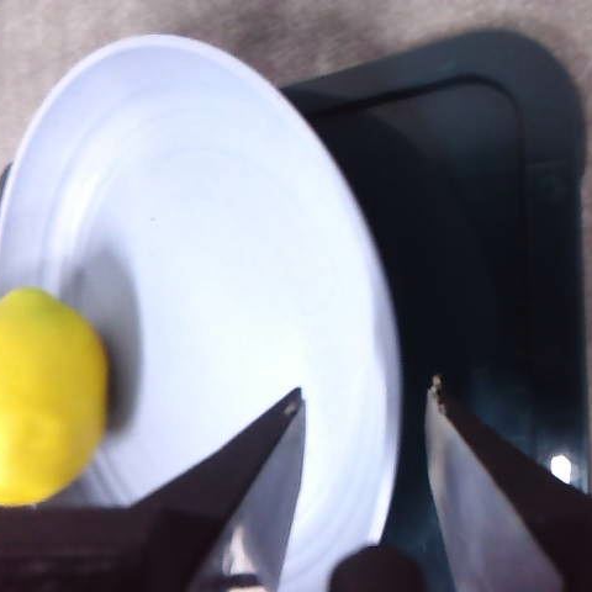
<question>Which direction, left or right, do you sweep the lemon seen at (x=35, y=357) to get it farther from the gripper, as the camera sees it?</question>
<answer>left</answer>
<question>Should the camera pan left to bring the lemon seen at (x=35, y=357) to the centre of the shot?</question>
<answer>yes</answer>
